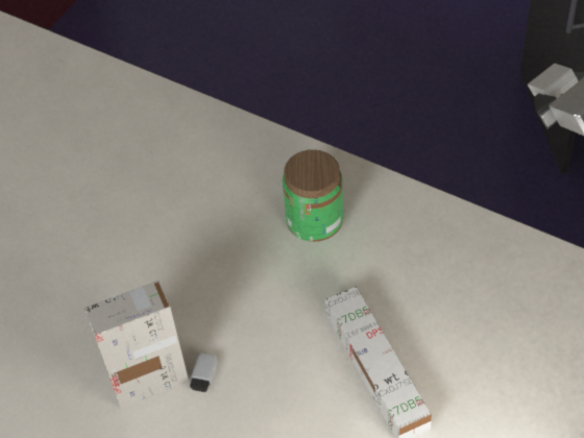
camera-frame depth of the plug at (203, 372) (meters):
1.5
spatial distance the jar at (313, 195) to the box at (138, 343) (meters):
0.3
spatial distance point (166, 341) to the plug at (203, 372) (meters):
0.1
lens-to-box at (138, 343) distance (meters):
1.4
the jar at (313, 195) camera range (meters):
1.5
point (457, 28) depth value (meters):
2.8
